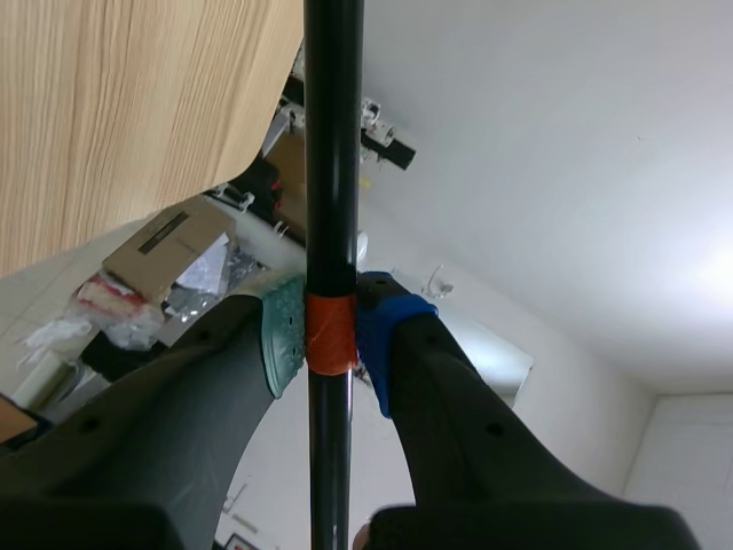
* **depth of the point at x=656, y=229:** 1.445 m
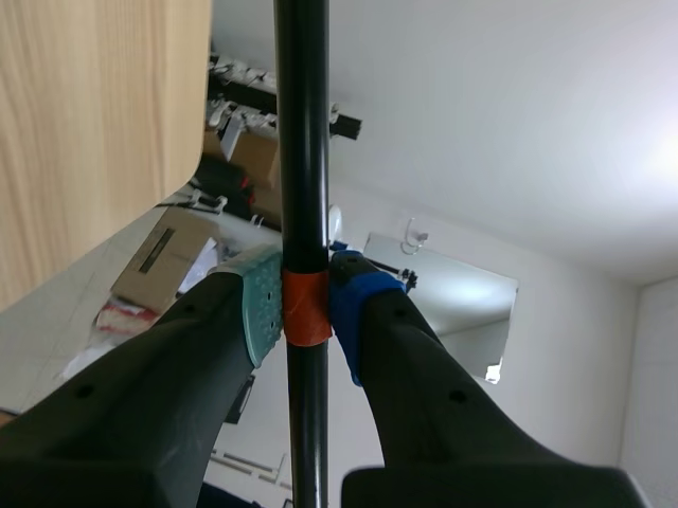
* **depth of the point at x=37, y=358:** 1.362 m
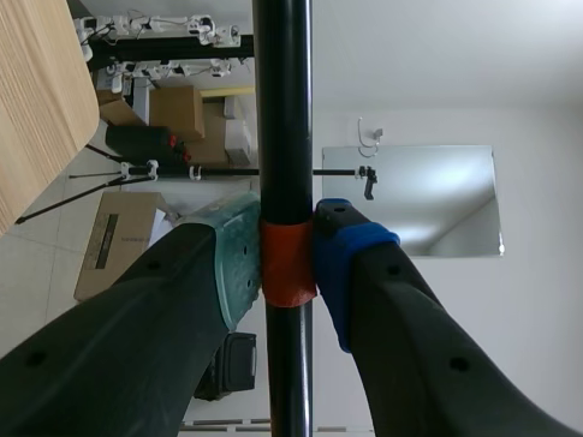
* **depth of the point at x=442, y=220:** 2.358 m
